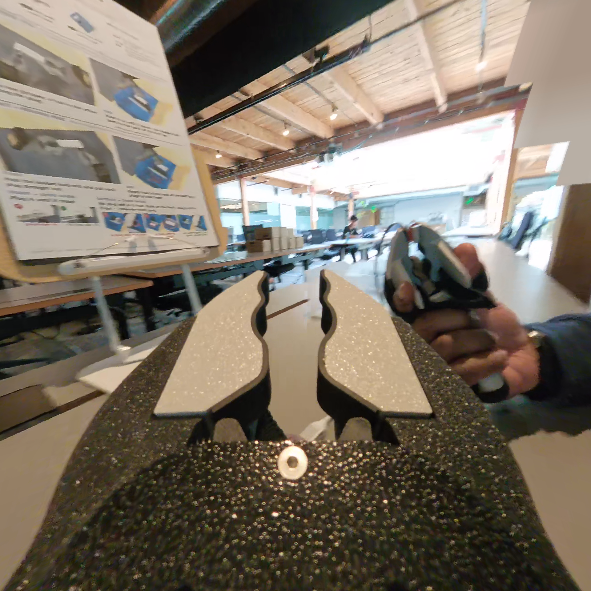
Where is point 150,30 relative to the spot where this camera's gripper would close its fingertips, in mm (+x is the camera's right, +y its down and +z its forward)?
(-273, -490, 326)

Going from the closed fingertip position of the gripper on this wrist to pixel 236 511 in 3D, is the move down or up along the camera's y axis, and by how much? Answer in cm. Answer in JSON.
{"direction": "down", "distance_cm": 4.9}

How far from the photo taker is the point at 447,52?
12.224 ft

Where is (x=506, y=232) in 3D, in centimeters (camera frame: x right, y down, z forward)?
(355.9, -106.7, 418.2)

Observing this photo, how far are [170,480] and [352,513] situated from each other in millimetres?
34

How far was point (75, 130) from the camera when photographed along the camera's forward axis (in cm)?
35.8

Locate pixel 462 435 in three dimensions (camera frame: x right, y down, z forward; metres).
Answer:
(0.038, 0.032, 0.057)

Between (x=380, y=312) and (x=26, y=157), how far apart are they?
1.546 ft

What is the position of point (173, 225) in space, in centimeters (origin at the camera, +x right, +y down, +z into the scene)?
(-22.1, -12.7, 44.9)

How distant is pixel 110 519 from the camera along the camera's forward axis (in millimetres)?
42

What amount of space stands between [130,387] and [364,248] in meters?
4.995

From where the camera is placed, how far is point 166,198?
44.6cm

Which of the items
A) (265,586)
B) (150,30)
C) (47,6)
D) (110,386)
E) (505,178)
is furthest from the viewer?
(505,178)

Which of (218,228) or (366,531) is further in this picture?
(218,228)

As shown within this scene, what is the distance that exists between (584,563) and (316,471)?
0.708 ft

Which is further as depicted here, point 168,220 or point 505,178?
point 505,178

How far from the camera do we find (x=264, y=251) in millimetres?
2816

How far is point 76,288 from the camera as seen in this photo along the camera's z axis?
1.408 metres

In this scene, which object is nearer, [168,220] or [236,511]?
[236,511]

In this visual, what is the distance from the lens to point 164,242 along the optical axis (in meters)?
0.434

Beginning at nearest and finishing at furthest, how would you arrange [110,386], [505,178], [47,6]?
[110,386] < [47,6] < [505,178]

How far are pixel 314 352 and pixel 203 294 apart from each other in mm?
2072

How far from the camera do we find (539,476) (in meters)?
0.187

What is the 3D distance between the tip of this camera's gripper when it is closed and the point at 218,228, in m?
0.432

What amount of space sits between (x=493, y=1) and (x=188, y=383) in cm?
509.5

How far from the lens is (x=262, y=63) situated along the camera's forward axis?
2257 mm

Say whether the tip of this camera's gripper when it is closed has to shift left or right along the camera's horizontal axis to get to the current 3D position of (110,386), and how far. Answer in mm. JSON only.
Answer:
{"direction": "left", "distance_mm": 241}
